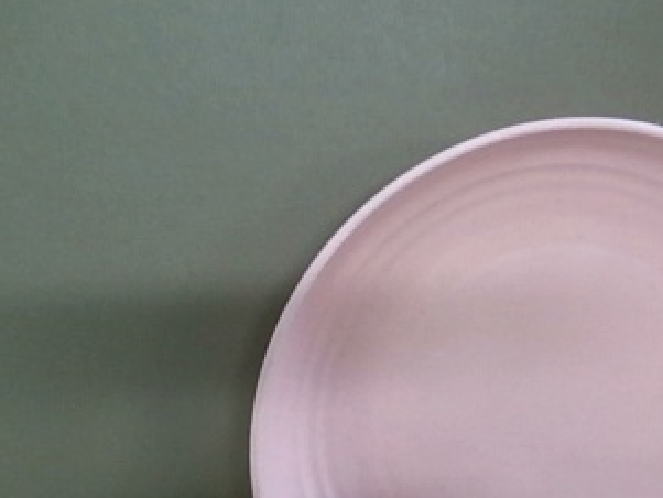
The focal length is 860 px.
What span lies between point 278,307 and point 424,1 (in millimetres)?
103

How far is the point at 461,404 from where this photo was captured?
0.895ft

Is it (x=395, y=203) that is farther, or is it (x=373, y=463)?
(x=373, y=463)

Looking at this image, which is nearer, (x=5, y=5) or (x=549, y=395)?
(x=5, y=5)

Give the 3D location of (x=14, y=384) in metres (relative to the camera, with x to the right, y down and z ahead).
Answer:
(-0.092, 0.040, 0.266)

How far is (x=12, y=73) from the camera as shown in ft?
0.84

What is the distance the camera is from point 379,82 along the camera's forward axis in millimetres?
261

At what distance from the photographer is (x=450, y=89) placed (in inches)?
10.31

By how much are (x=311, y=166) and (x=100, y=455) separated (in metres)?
0.11

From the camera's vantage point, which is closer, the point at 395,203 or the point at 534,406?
the point at 395,203

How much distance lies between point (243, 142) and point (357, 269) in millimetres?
51

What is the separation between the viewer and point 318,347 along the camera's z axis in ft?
0.85

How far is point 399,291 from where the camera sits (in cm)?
26.6

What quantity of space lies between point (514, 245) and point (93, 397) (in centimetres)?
13.6

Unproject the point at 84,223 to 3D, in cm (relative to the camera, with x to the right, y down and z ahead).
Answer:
(-7.0, -0.7, 26.1)

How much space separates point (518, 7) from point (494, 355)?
11.0cm

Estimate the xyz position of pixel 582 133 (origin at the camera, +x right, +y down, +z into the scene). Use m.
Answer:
(0.075, -0.035, 0.249)

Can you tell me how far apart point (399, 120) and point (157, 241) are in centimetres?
8.1

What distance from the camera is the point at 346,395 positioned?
269mm

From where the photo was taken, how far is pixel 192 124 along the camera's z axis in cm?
25.9

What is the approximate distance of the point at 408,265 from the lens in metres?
0.27
